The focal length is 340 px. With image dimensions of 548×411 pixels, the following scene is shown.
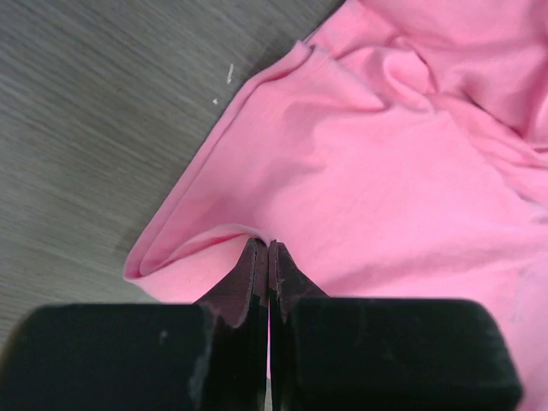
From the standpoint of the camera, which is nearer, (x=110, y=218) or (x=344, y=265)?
(x=110, y=218)

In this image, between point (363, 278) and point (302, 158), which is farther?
point (363, 278)

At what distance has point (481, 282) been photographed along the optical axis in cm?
31.2

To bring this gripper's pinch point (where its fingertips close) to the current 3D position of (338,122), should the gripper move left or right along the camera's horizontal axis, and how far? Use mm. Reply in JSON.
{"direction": "right", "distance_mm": 42}

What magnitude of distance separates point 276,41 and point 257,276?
0.151m

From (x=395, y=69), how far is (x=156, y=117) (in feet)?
0.477

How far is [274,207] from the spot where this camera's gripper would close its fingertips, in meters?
0.066

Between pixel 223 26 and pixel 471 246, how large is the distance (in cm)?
26.8

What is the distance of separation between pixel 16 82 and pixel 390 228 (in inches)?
9.57

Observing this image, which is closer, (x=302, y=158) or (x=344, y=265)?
(x=302, y=158)

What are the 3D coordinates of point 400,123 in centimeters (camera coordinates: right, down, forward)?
(8.2, -5.4, 21.8)

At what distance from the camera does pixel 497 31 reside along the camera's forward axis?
19.8 cm

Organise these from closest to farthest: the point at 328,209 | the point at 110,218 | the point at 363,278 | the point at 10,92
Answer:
the point at 10,92 → the point at 110,218 → the point at 328,209 → the point at 363,278

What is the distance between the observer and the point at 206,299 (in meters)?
0.082

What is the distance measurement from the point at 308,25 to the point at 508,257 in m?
0.279

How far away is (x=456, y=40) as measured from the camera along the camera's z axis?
0.205 metres

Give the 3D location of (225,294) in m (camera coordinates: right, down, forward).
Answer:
(-0.012, 0.022, 0.084)

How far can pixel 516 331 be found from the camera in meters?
0.360

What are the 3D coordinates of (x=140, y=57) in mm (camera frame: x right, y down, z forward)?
(-68, -76, 170)

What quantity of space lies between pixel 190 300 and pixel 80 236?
7.3 cm

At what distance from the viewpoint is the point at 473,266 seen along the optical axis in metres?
0.300

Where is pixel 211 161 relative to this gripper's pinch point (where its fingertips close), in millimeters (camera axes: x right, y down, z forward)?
(-33, -45, 45)

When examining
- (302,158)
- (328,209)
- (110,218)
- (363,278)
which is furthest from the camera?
(363,278)

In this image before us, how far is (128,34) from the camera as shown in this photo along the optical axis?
0.543ft

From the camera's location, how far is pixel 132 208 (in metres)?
0.185

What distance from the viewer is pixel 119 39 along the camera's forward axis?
16.4 centimetres

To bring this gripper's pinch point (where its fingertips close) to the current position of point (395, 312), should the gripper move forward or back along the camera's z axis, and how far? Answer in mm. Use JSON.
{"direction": "back", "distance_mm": 115}
